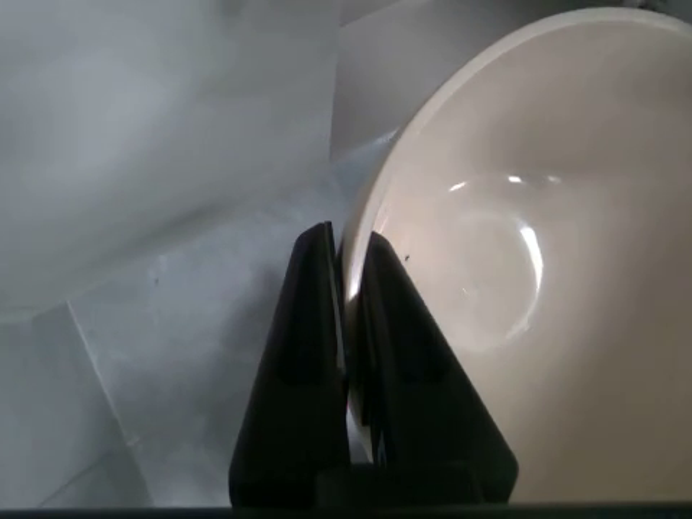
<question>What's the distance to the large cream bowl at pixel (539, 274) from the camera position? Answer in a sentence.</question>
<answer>The large cream bowl at pixel (539, 274) sits about 172 millimeters away.</answer>
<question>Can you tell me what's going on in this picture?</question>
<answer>A black gripper has its two fingers on either side of the rim of a glossy cream bowl, with a grey tiled surface below and a large pale object at the upper left.</answer>
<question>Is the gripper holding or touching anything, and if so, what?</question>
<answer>The rim of a cream bowl</answer>
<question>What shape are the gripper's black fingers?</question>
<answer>Long and tapered, narrowing towards the tips</answer>
